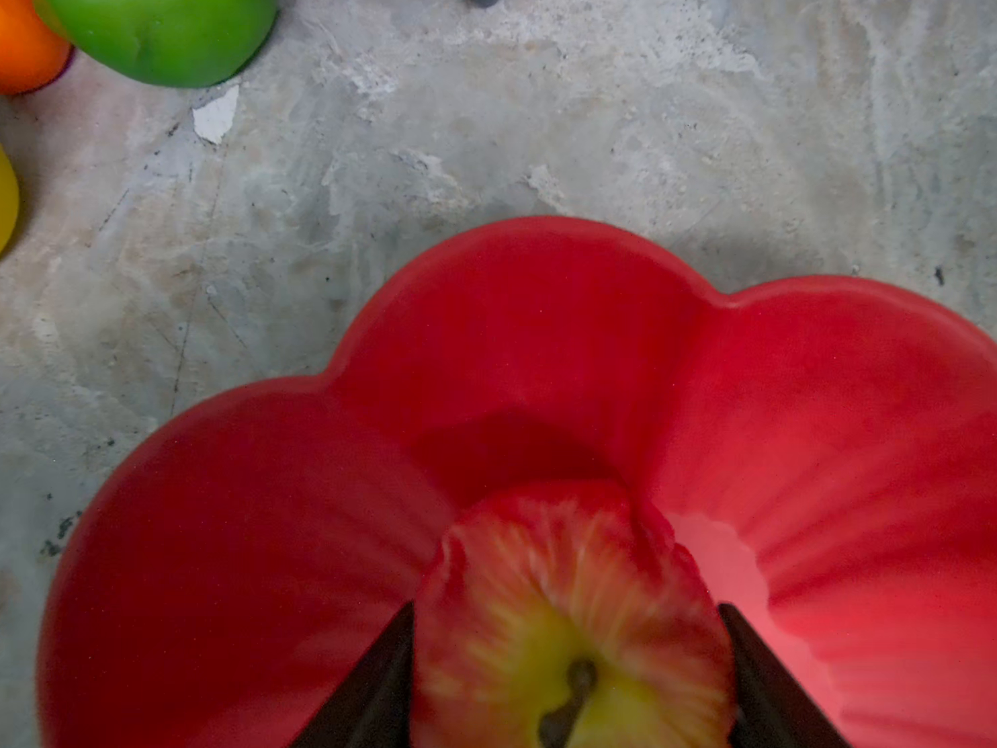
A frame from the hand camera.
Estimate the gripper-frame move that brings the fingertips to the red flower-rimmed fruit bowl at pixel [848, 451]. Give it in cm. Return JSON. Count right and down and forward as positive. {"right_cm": 7.3, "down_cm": -1.8, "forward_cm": 3.0}
